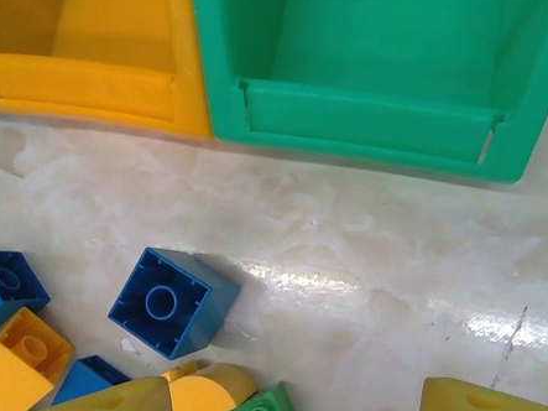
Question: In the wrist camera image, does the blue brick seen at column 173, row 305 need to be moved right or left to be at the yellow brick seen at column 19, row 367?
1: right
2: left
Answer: 2

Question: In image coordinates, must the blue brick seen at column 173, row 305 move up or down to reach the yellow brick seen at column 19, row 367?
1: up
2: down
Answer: 2

